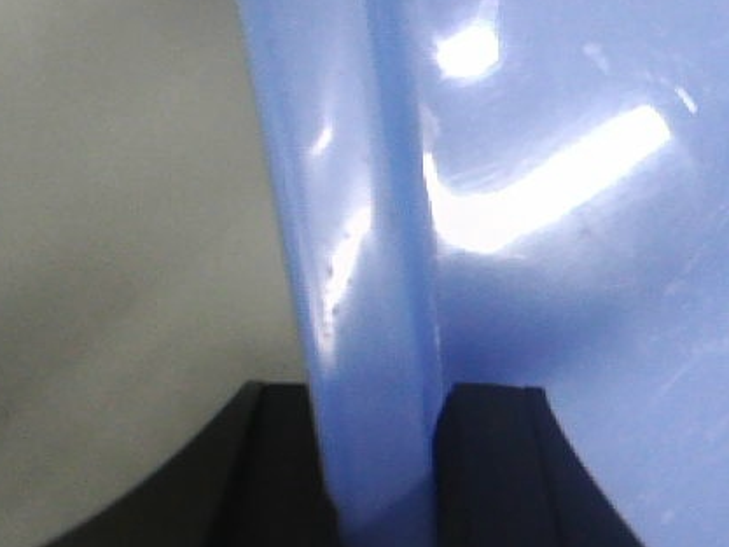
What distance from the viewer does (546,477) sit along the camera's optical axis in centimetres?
9.0

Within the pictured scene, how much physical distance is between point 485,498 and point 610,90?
7.4 centimetres

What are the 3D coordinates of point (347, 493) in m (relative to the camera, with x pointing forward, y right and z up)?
(0.092, -0.002, -0.023)

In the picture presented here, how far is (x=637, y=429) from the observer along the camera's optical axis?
0.148 m

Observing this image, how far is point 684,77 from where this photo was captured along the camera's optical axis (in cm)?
13.3

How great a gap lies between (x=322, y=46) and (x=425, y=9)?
0.045 m

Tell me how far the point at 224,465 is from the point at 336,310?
0.020m

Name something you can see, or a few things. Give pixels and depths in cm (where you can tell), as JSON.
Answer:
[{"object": "blue tray", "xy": [710, 229], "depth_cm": 13.9}, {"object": "grey floor", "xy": [28, 229]}]

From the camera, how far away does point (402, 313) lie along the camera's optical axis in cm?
9.4

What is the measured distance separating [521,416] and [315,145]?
0.130ft

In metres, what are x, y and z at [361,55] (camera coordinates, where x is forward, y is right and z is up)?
(0.092, 0.000, 0.023)

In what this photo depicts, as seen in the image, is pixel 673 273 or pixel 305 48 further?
pixel 673 273

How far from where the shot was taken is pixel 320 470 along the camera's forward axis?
0.309 ft

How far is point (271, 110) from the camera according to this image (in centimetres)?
9.0

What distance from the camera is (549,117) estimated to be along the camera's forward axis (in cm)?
13.3

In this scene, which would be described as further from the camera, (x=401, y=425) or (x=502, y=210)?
(x=502, y=210)

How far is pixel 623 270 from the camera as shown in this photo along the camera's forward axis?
140 millimetres
